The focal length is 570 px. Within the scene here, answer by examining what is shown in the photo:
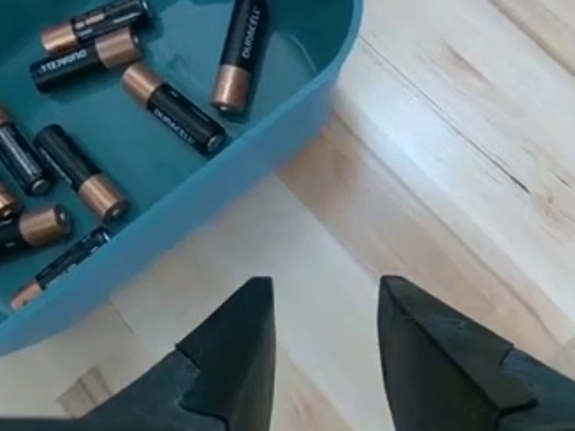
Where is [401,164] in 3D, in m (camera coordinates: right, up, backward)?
(0.045, 0.020, -0.229)

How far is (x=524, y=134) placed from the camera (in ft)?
0.73

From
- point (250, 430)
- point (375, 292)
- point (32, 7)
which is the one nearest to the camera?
point (250, 430)

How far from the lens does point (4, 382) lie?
0.24 m

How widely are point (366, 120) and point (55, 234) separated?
5.40 inches

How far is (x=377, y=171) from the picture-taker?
230 mm

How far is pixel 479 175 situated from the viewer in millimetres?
224

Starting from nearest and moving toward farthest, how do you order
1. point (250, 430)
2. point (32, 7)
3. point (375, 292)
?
point (250, 430)
point (375, 292)
point (32, 7)

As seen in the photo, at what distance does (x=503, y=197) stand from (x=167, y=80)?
146mm

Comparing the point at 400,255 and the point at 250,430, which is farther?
the point at 400,255

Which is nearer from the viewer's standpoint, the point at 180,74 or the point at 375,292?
the point at 375,292

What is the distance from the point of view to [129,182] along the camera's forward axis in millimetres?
241

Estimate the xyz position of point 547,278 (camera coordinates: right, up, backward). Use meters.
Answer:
(0.096, -0.023, -0.215)

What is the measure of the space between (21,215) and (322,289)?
5.23 inches

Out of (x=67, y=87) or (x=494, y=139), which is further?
(x=67, y=87)

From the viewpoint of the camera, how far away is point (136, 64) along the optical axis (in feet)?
0.78

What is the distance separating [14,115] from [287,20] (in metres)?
0.13

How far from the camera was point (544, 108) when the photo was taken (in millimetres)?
225

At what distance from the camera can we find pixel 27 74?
0.837 ft

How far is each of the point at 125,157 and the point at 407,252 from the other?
12.3cm

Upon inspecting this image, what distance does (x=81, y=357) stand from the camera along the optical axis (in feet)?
0.78

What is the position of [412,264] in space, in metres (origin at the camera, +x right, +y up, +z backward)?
(0.048, -0.019, -0.223)

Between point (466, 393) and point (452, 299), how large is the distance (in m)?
0.16
